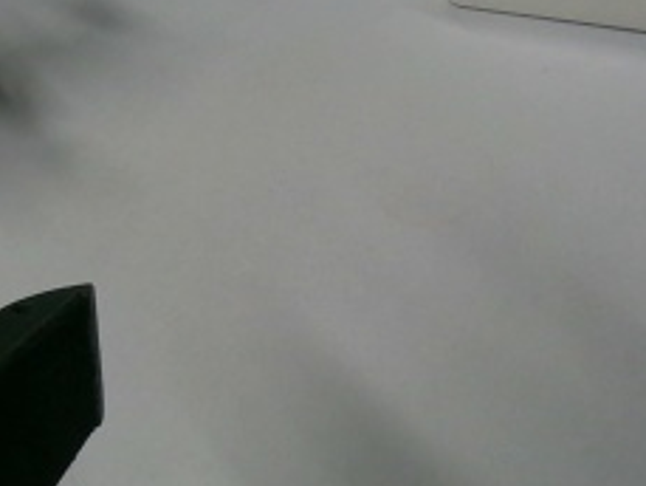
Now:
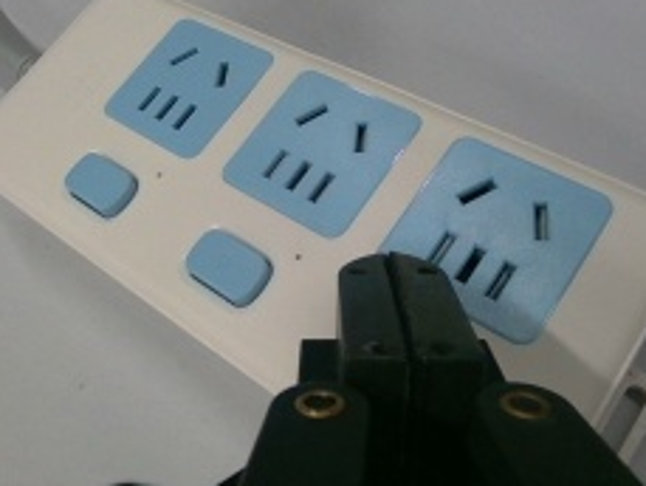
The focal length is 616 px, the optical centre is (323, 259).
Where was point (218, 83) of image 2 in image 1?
out of view
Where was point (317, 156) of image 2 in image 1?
out of view
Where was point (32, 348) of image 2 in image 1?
[496, 62]
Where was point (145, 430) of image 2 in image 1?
[617, 75]
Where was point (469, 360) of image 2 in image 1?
on the gripper
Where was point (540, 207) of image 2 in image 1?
out of view
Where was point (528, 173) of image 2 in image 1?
out of view
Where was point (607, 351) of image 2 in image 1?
out of view
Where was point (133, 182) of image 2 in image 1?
out of view
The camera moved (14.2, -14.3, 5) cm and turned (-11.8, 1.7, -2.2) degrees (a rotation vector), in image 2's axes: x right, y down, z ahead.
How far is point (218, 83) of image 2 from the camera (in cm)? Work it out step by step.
In image 1: out of view, so can't triangulate
Depth ≈ 15.1 cm
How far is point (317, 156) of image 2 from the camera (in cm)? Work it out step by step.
In image 1: out of view, so can't triangulate
Depth ≈ 13.3 cm
